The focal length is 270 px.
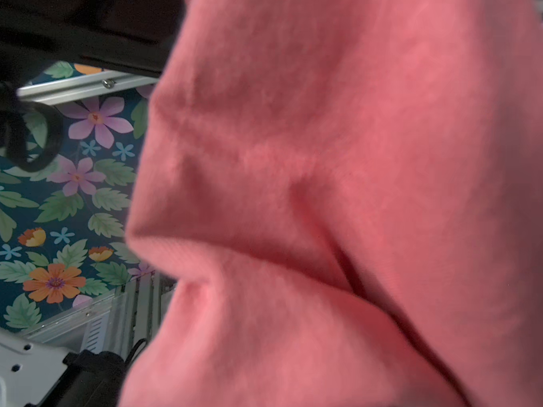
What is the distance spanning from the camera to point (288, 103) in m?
0.05

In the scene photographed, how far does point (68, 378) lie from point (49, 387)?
0.55 inches

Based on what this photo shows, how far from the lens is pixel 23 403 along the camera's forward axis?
32.4 cm

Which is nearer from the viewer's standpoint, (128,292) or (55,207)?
(55,207)

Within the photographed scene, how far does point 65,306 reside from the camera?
2.261 ft

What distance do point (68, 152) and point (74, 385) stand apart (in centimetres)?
37.2

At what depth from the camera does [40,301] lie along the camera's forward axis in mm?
669

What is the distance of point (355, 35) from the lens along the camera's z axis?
0.136 feet

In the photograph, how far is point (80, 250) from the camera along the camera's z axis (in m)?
0.65

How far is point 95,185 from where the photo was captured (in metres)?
0.60

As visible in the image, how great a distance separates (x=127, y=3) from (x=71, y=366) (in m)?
0.39

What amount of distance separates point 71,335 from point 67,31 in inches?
27.25

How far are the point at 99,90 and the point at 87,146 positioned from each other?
4.46 inches

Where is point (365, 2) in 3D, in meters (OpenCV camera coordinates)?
(0.015, -0.030, 0.039)

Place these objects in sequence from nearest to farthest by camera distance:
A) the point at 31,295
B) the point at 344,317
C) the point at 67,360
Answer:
1. the point at 344,317
2. the point at 67,360
3. the point at 31,295

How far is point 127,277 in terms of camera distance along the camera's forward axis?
70.5 cm

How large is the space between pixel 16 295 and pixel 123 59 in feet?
2.39

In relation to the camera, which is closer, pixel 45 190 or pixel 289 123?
pixel 289 123

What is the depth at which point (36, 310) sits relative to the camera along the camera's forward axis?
0.68 metres

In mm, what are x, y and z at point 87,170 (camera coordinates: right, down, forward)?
(-328, -61, 586)

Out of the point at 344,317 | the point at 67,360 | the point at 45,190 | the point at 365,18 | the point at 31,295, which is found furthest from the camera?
the point at 31,295

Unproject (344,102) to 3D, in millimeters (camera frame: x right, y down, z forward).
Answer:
(13, -17, 46)

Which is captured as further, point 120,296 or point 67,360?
point 120,296
